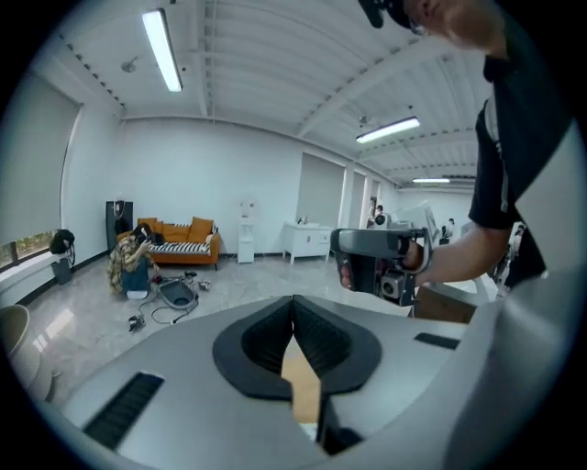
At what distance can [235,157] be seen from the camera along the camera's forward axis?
2360 mm

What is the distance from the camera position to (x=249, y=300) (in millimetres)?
1467

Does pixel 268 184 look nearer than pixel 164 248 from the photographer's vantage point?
No

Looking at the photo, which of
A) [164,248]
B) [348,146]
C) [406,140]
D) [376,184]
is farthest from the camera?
[376,184]

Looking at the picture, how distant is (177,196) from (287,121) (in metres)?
2.557

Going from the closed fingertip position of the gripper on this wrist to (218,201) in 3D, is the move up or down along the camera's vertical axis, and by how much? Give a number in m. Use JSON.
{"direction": "up", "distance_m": 0.605}

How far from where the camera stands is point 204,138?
2.042 metres

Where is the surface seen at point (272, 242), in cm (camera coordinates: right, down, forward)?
(-42.6, 25.9, 298.1)

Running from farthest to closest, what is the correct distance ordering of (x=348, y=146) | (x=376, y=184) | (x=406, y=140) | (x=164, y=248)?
1. (x=376, y=184)
2. (x=348, y=146)
3. (x=406, y=140)
4. (x=164, y=248)

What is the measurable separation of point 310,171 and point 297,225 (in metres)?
1.396

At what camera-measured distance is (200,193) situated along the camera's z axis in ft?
7.264

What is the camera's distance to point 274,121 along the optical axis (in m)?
2.355

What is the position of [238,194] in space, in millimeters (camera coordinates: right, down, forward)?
(-1030, -710, 2520)

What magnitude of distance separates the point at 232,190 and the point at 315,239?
192.5cm

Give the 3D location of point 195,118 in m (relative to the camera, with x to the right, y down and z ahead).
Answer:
(-1.834, -2.132, 1.865)

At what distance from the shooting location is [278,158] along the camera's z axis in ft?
8.919

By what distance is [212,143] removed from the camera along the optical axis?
2123mm

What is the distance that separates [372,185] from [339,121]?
303.1cm

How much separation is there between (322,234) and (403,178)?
4314 millimetres

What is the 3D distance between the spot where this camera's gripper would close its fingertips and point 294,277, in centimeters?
219.1

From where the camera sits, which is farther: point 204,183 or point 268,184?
point 268,184

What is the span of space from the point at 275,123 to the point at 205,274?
9.975 feet

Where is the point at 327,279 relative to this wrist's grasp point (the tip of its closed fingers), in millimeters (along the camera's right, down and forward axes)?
(596, 776, 2130)

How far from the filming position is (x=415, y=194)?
4.337 m

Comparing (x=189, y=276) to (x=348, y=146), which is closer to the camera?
(x=189, y=276)

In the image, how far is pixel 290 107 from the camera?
192.7cm

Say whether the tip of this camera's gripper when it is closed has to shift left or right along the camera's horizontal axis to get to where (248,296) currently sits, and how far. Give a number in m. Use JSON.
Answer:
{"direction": "left", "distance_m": 0.540}
